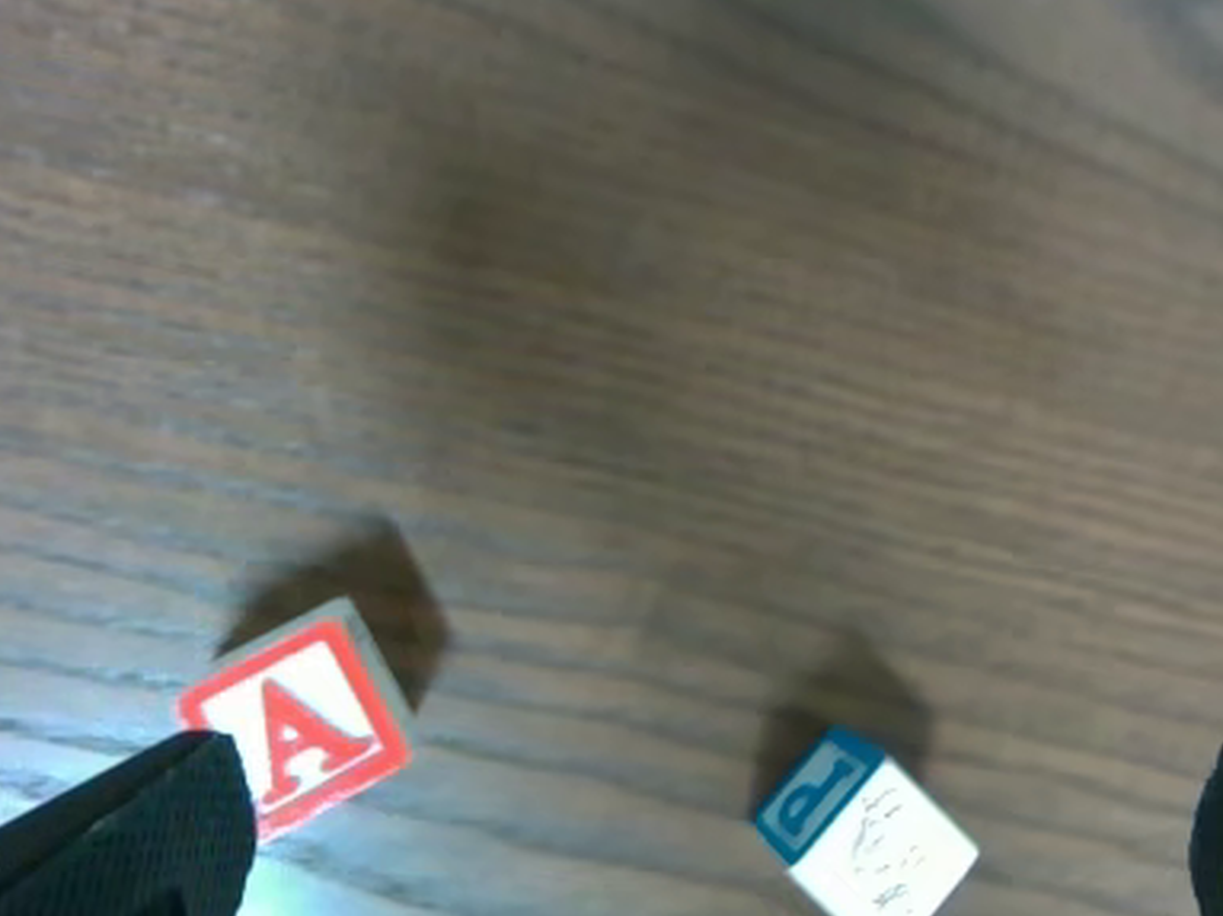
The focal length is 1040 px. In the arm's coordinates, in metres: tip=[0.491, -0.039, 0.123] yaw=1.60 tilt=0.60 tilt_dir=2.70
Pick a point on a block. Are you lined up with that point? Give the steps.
Block: at (850, 821)
Spot straight below the gripper: (521, 625)
Offset right in the picture ~ 0.063 m
Offset up in the picture ~ -0.038 m
Picture right, in the arm's axes = (cos(yaw), sin(yaw)) = (cos(1.60), sin(1.60)) = (-0.029, 1.000)
Picture up, in the arm's axes = (-sin(yaw), cos(yaw)) = (-1.000, -0.029)
Move = offset right * picture right + offset up * picture up = 0.063 * (-0.029, 1.000) + (-0.038) * (-1.000, -0.029) = (0.036, 0.064) m
Goal = tip + move = (0.491, -0.039) + (0.036, 0.064) = (0.527, 0.025) m
Distance to move = sqrt(0.036**2 + 0.064**2) = 0.073 m
Lined up (within 0.02 m)? 0.073 >= 0.02, so no
